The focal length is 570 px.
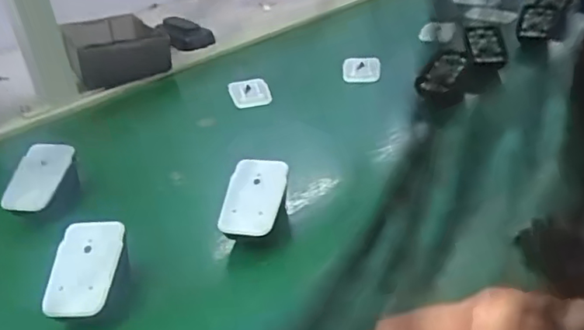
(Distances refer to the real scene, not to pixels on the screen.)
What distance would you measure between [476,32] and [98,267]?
1.661 feet

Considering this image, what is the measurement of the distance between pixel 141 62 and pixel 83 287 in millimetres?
379

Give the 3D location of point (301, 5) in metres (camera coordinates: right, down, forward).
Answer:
(0.015, -0.254, 0.904)

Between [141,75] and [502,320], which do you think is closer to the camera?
[502,320]

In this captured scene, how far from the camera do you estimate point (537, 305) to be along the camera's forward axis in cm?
21.2

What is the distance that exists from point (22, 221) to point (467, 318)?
373 mm

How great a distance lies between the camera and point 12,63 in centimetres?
81.4

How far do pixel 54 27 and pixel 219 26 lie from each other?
12.24 inches

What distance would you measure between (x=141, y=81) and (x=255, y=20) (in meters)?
0.26

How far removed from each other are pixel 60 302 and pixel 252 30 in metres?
0.61

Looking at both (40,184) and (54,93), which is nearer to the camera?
(40,184)

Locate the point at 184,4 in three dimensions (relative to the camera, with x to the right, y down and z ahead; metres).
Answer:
(-0.175, -0.261, 0.925)

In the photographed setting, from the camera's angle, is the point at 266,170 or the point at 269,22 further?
the point at 269,22

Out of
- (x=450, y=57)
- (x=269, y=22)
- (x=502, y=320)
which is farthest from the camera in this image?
(x=269, y=22)

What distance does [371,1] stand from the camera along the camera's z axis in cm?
89.3

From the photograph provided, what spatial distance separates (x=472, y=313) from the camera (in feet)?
0.73

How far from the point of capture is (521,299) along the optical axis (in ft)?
0.71

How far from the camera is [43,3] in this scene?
0.59 meters

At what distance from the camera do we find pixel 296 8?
89.5 cm

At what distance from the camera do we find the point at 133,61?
0.68m

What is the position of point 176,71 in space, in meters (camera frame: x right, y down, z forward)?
(-0.145, -0.116, 0.714)

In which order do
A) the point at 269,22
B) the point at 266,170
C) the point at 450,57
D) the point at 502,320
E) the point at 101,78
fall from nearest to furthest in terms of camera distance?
the point at 502,320
the point at 266,170
the point at 450,57
the point at 101,78
the point at 269,22

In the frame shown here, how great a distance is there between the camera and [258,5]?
0.90 meters
